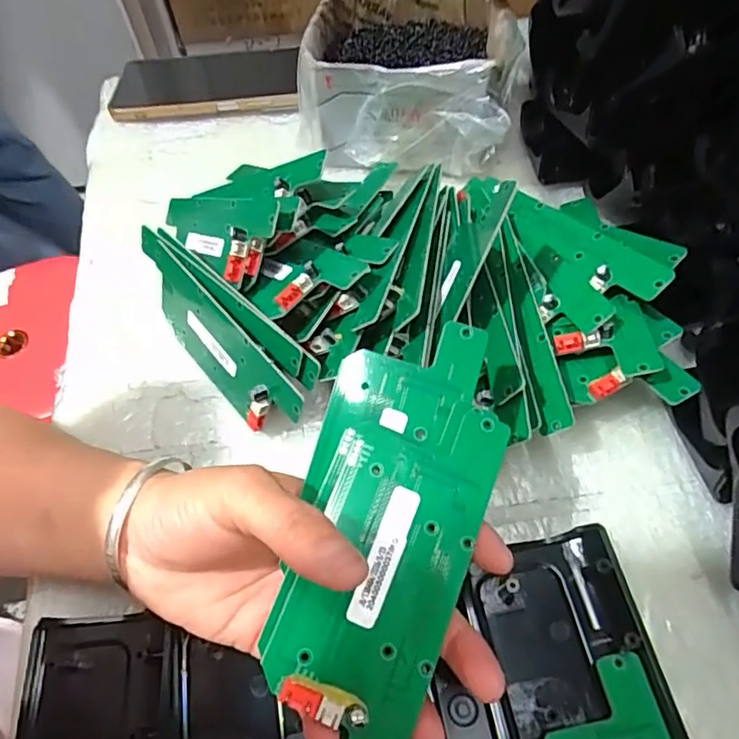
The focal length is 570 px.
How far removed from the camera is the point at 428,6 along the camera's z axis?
1.315 ft

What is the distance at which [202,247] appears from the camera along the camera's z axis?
1.119ft

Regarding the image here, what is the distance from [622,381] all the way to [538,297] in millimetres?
59

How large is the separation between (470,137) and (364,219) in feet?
0.28

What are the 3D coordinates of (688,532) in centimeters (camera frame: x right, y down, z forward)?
(15.6, 8.0, 28.1)

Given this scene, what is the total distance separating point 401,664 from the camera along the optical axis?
0.619 ft

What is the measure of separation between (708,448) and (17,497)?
331mm

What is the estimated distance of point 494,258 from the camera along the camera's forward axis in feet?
1.00

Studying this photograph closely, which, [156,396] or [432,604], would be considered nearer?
[432,604]

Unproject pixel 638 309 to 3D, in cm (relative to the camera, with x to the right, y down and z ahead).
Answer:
(14.1, -3.1, 30.5)

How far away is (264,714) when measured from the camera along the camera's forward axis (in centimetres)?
24.5

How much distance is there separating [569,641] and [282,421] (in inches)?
7.05

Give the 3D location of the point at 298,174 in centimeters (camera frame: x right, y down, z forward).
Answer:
(-4.1, -11.1, 32.5)

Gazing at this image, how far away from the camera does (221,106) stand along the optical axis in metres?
0.45

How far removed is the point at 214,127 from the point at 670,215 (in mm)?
338

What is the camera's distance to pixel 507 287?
0.30 meters

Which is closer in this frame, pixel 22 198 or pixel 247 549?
pixel 247 549

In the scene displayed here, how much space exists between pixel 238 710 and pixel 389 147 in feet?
1.14

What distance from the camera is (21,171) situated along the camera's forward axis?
3.607 feet

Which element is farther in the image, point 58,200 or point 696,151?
point 58,200

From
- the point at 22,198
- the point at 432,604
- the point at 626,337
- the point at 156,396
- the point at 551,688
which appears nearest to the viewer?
the point at 432,604

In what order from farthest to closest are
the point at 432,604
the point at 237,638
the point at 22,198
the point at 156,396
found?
the point at 22,198
the point at 156,396
the point at 237,638
the point at 432,604

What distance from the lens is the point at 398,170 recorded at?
401mm
